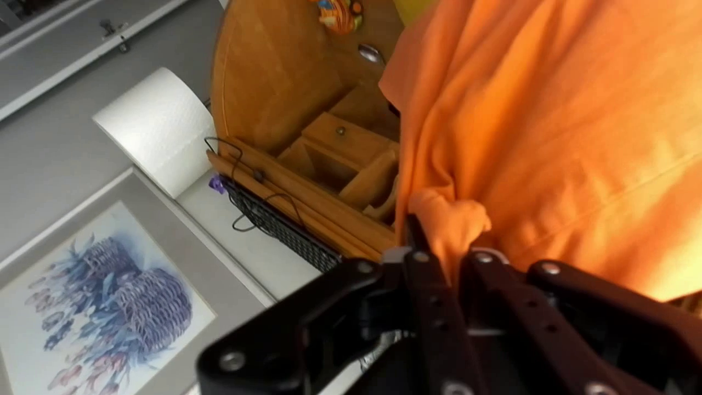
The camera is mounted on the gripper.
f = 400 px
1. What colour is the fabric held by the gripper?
Bright orange.
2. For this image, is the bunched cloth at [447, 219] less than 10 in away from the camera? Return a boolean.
True
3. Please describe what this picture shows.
A black robotic gripper grasps a piece of fabric in front of a wooden desk organiser, with a keyboard, a white paper roll and a framed picture nearby.
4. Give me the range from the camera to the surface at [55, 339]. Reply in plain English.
The depth is 40.7 in.
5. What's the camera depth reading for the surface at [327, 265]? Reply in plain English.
Estimated at 28.2 in.
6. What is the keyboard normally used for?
It is normally used for typing text and commands into a computer.
